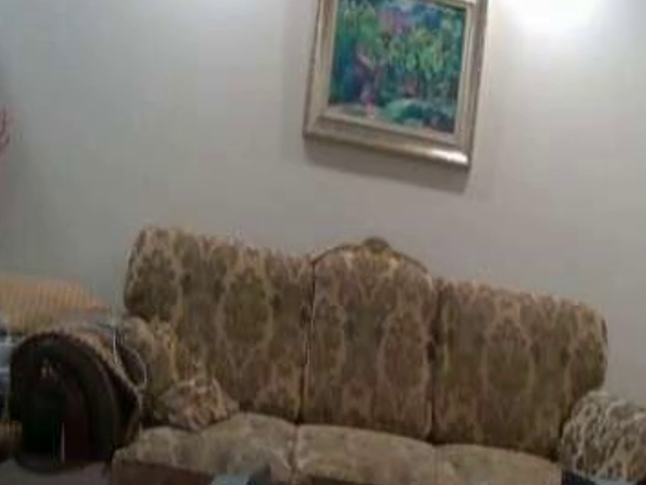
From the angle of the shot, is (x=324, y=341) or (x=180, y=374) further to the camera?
(x=324, y=341)

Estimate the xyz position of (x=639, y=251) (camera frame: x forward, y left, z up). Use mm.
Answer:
(2826, -1579, -31)

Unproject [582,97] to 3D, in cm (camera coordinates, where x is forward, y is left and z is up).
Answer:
(284.0, -127.9, 53.5)

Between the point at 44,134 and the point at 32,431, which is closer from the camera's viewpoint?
the point at 32,431

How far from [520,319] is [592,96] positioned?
3.235 ft

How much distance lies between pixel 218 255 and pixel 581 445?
1569 millimetres

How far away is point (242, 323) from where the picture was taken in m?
2.456

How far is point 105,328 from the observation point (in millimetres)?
2042

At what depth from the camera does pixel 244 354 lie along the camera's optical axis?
2429mm

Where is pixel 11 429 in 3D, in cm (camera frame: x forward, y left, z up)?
(185.1, 92.7, -42.2)

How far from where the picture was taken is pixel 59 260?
109.38 inches

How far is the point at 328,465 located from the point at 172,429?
0.516m

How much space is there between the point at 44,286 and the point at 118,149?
23.20 inches

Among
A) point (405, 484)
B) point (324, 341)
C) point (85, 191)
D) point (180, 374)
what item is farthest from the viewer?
point (85, 191)

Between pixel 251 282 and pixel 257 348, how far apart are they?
0.679ft

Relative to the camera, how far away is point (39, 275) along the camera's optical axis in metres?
2.776

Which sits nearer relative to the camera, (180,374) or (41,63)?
(180,374)

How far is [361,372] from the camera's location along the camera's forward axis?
2.433 metres

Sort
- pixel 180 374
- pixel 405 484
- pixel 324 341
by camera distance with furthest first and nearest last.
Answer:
1. pixel 324 341
2. pixel 180 374
3. pixel 405 484

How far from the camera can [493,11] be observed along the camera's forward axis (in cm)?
284.4

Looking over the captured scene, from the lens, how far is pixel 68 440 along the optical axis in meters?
1.840

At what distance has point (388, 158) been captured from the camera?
2.820m

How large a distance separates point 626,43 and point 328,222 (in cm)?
162.2
